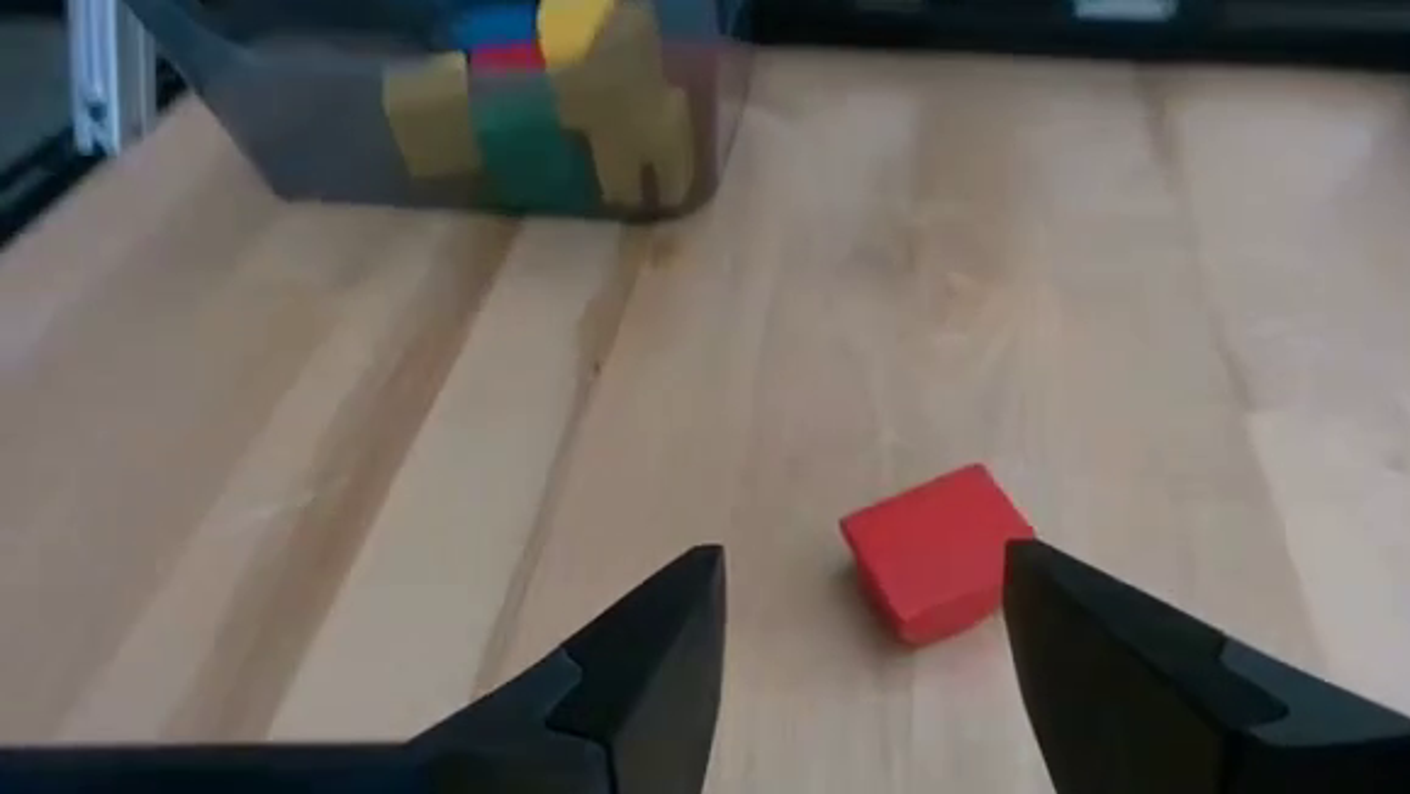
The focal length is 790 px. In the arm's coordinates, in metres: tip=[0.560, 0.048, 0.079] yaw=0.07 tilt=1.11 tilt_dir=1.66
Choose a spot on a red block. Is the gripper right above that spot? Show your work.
Red block: pixel (929, 539)
Spot straight below the gripper: (845, 780)
Gap right in the image ≈ 0.020 m
Gap up in the image ≈ 0.045 m
Image right, in the arm's axes = (cos(yaw), sin(yaw)) = (cos(0.07), sin(0.07)) = (0.998, 0.070)
Image up, in the arm's axes = (-sin(yaw), cos(yaw)) = (-0.070, 0.998)
Move = gap right × image right + gap up × image up = 0.020 × (0.998, 0.070) + 0.045 × (-0.070, 0.998) = (0.017, 0.046) m
New position = tip + move = (0.560, 0.048) + (0.017, 0.046) = (0.577, 0.094) m
Distance to move = √(0.017² + 0.046²) = 0.049 m
Lined up (within 0.02 m)? 0.049 ≥ 0.02, so no
